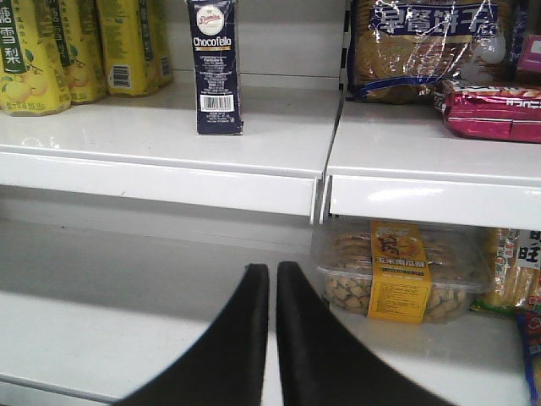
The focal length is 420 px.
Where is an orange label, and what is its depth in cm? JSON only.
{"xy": [396, 271], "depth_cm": 55.2}
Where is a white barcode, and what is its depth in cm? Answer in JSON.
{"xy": [217, 103], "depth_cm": 38.6}
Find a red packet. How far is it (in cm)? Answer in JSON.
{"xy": [498, 111], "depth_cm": 34.7}
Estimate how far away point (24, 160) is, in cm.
36.1
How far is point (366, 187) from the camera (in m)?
0.29
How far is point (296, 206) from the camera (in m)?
0.32
